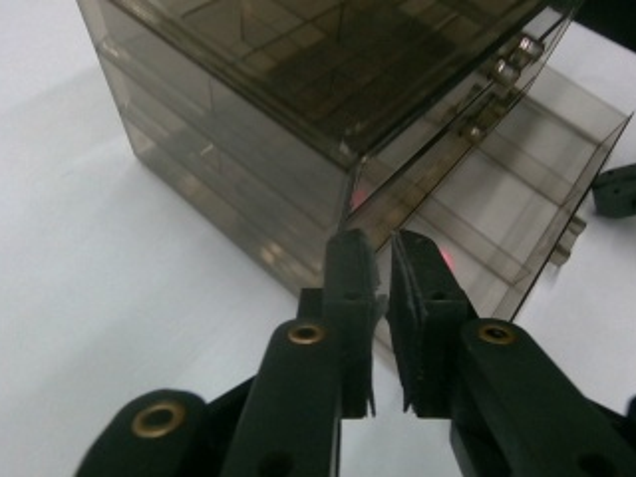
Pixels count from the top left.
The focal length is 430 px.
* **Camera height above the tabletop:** 193 mm
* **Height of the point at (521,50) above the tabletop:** 90 mm
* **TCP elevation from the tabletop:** 95 mm
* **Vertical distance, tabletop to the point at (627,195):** 30 mm
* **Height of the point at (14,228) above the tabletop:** 0 mm
